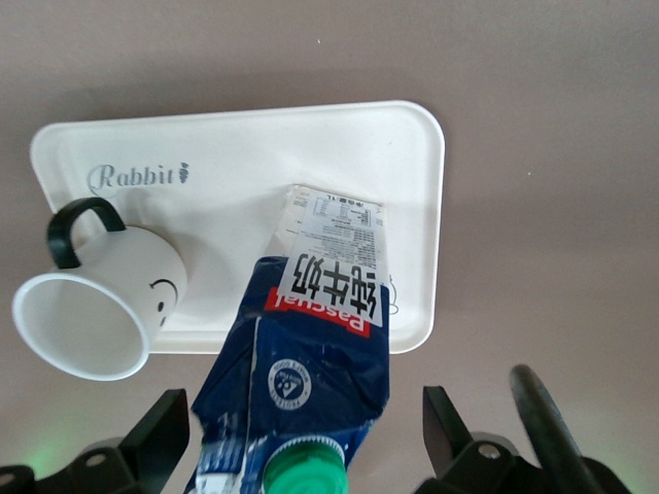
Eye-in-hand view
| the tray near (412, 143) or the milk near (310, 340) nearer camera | The milk. |
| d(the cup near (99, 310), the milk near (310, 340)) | 23 centimeters. |
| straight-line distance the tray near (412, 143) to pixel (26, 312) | 29 centimeters. |
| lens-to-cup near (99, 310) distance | 31 centimeters. |
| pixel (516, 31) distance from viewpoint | 25 centimeters. |
